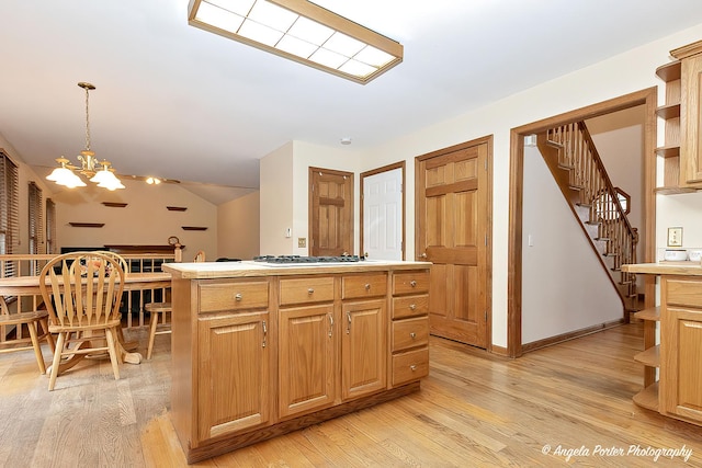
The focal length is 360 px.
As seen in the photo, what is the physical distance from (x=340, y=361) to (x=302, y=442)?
44cm

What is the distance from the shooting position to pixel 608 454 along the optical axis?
1.74m

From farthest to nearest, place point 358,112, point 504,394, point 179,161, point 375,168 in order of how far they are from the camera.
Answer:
point 179,161 > point 375,168 > point 358,112 > point 504,394

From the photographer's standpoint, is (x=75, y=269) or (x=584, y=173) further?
(x=584, y=173)

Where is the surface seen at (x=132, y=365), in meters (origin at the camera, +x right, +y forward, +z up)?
(-1.83, 3.02, -1.10)

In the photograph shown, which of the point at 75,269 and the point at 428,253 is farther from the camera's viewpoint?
the point at 428,253

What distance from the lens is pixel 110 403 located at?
7.45 ft

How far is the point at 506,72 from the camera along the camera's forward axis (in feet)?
9.32

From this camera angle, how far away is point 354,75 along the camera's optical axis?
2.48m

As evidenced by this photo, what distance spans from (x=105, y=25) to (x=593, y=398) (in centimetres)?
387

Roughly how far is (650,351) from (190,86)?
3.83 meters

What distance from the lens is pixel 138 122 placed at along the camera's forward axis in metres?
3.95

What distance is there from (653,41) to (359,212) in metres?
3.45

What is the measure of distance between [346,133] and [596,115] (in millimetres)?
2523

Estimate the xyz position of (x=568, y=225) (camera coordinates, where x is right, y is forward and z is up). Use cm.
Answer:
(234, 388, 9)

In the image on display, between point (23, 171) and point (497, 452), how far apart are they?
7038 millimetres

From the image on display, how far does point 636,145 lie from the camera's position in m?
6.06

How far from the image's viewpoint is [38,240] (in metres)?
6.18

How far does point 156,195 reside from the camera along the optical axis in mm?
9602

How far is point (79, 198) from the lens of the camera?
8.76 metres

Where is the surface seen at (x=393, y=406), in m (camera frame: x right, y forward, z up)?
(0.26, 2.26, -1.08)

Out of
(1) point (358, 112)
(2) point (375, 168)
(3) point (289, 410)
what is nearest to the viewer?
(3) point (289, 410)

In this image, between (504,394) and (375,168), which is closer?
(504,394)
